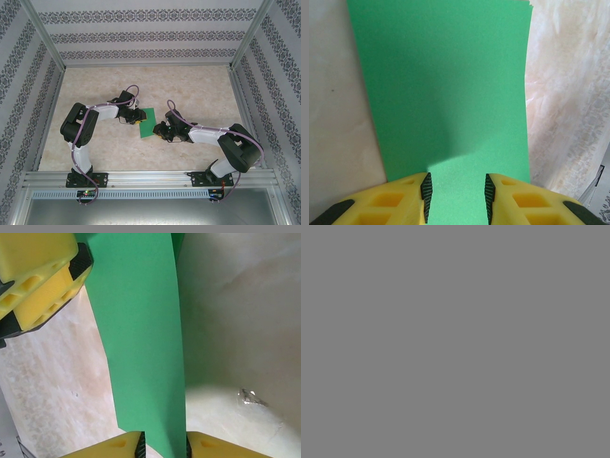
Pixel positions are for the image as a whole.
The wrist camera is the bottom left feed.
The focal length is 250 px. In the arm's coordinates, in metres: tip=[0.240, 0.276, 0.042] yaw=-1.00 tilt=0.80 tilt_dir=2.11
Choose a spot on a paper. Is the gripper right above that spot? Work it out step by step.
Paper: pixel (140, 321)
Where the gripper would land: (215, 404)
Error right in the picture ~ -0.044 m
Error up in the picture ~ 0.032 m
Picture right, in the arm's axes = (cos(yaw), sin(yaw)) = (cos(-1.00), sin(-1.00)) = (0.540, -0.841)
Picture up, in the arm's axes = (-sin(yaw), cos(yaw)) = (0.841, 0.540)
Move = error right * picture right + error up * picture up = -0.044 * (0.540, -0.841) + 0.032 * (0.841, 0.540) = (0.003, 0.054) m
New position = tip + move = (0.240, 0.276) + (0.003, 0.054) = (0.243, 0.330) m
Length of the move = sqrt(0.003**2 + 0.054**2) = 0.054 m
Lined up (within 0.02 m)? 0.054 >= 0.02, so no
